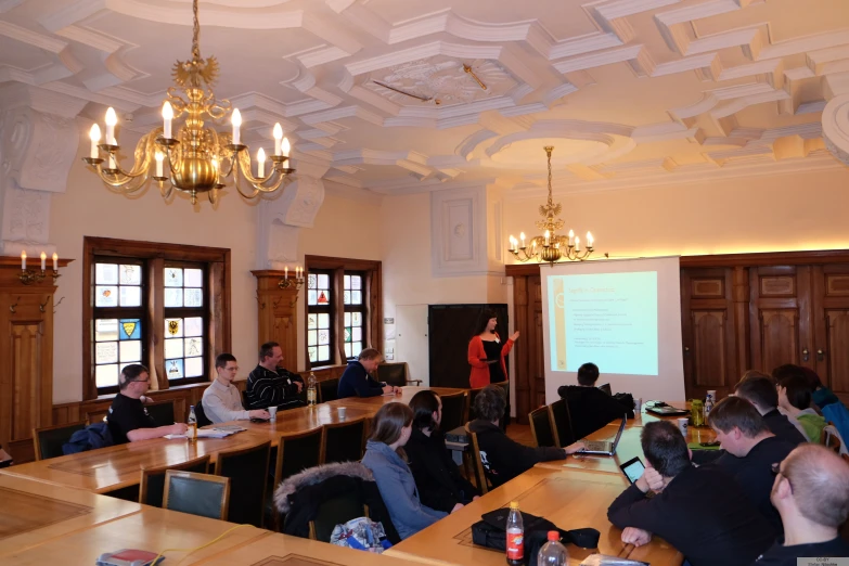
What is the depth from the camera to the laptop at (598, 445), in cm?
426.8
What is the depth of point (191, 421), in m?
4.441
